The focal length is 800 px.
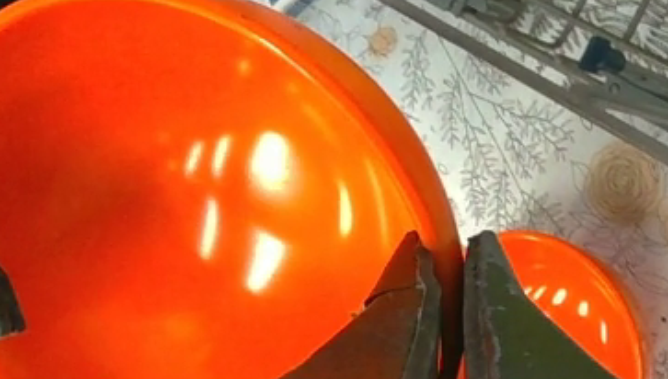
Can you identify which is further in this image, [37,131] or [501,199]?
[501,199]

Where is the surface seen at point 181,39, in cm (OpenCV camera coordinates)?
(-2.8, -2.9, 15.5)

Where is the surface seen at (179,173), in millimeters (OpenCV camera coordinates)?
(-33, -4, 182)

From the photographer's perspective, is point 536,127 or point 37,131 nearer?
point 37,131

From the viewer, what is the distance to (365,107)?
12.6cm

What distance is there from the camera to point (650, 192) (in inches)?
14.00

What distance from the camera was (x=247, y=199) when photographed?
0.18 metres

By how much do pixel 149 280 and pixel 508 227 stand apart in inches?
10.10

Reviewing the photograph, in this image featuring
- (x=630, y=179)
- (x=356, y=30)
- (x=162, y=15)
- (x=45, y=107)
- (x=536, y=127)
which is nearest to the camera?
(x=162, y=15)

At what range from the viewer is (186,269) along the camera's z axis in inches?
7.36

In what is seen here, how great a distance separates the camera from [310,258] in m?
0.17

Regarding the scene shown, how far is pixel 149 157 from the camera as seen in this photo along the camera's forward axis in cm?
18.1

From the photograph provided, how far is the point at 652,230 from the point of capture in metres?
0.35

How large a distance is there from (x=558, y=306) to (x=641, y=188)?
2.67 inches

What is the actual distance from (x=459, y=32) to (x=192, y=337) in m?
0.27

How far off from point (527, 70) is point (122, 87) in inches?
10.62

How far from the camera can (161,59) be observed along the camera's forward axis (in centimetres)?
16.2

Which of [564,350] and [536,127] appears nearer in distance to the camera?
[564,350]

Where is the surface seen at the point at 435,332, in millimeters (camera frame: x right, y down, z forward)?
(13, 17, 98)

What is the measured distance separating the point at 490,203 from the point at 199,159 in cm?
26.3

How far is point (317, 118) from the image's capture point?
15.9cm

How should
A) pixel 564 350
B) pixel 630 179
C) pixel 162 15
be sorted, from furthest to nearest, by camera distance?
1. pixel 630 179
2. pixel 162 15
3. pixel 564 350
